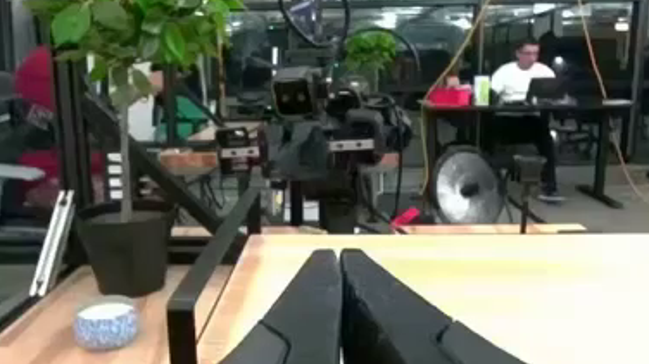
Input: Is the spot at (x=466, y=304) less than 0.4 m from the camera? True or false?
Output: true
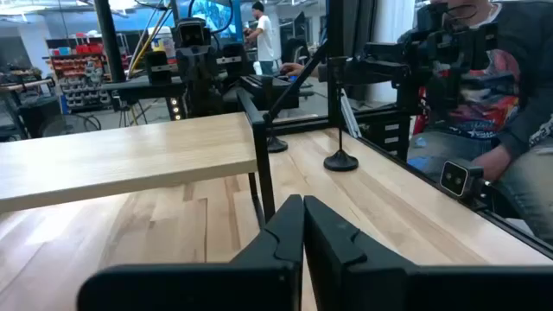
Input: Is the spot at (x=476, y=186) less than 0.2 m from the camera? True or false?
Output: false
